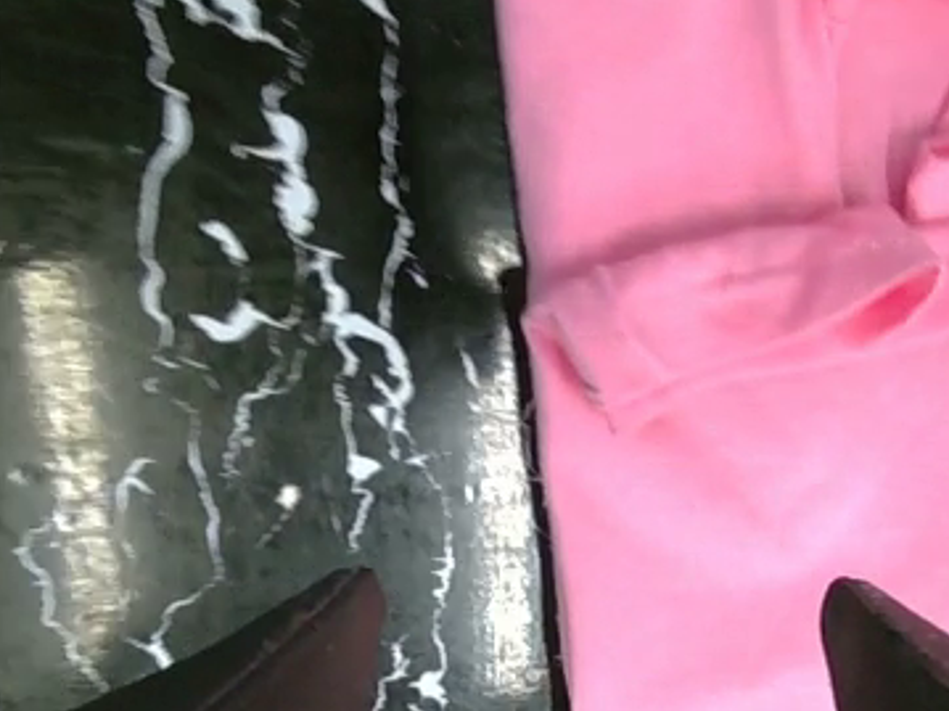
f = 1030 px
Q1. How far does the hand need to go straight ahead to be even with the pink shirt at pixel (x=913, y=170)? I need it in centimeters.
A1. 16.3

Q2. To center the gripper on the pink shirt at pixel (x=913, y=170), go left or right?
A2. right

